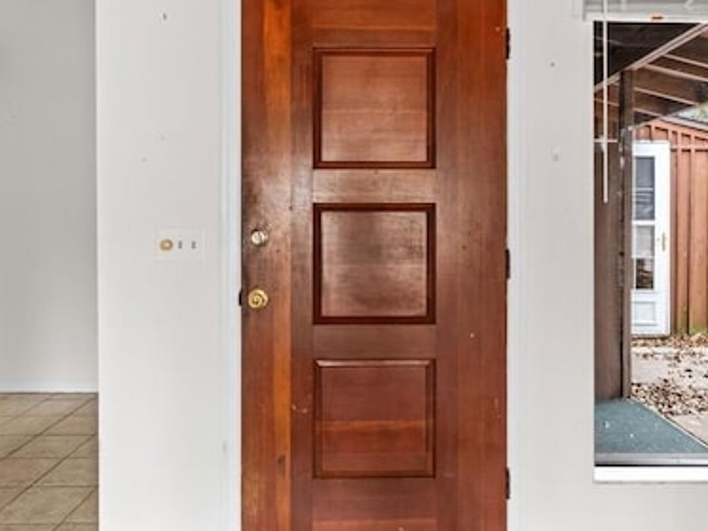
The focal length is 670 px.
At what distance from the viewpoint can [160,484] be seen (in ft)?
7.70

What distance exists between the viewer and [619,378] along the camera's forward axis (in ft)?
8.72

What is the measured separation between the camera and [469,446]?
7.71 feet

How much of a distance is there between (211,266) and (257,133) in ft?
1.58

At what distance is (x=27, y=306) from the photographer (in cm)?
489

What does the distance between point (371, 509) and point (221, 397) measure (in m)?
0.64

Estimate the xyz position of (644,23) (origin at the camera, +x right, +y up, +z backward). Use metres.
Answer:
(1.07, 0.89, -2.38)

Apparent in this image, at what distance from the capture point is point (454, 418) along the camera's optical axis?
2.34 m

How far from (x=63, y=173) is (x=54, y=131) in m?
0.31

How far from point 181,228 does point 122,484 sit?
0.90 metres

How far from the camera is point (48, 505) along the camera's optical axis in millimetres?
2949

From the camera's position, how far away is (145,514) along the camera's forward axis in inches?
92.8

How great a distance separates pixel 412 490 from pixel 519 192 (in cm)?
109

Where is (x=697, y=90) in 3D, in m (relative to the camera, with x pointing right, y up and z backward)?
(1.36, 0.70, -2.58)

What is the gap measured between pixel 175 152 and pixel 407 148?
2.60 ft

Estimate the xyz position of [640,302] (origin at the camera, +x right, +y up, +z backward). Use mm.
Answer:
(1147, -144, -2670)

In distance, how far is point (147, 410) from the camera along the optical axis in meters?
2.33

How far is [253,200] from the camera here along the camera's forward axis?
2.29m
